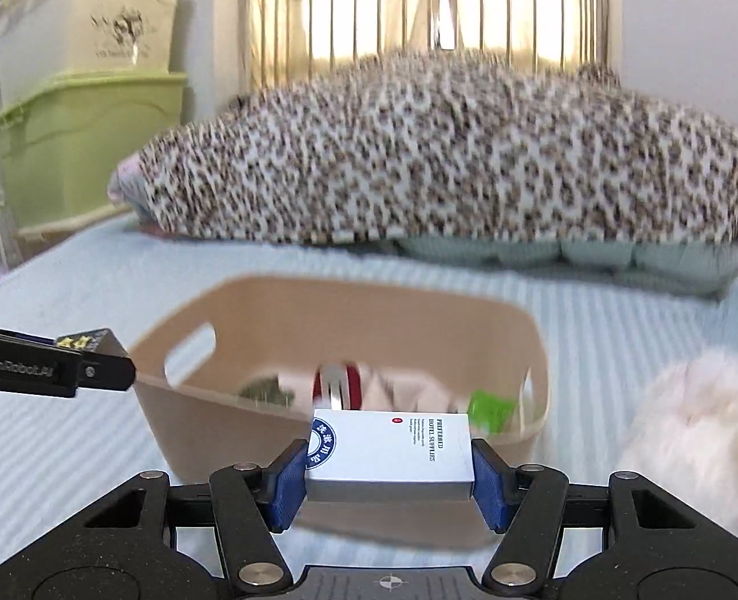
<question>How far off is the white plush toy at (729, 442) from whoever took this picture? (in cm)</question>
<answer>About 19.3 cm.</answer>
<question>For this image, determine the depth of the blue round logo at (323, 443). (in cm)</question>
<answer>About 12.7 cm.</answer>
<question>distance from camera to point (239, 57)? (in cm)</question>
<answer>About 156.7 cm.</answer>
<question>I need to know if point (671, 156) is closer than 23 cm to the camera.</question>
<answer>No.</answer>
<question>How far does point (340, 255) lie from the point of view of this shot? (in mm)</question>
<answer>About 792 mm.</answer>
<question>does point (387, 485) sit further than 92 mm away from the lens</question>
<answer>Yes.</answer>
